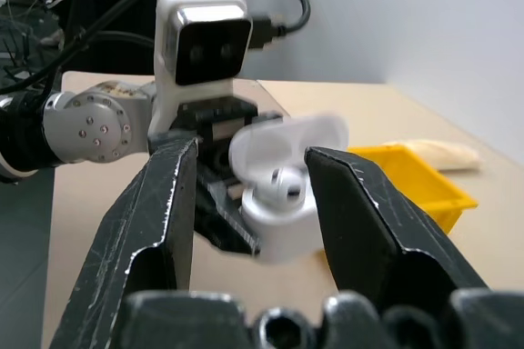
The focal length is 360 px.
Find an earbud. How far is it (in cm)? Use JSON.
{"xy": [282, 190], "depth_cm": 12.4}
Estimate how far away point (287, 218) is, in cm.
12.5
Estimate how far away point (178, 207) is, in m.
0.067
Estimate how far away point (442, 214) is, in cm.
36.2
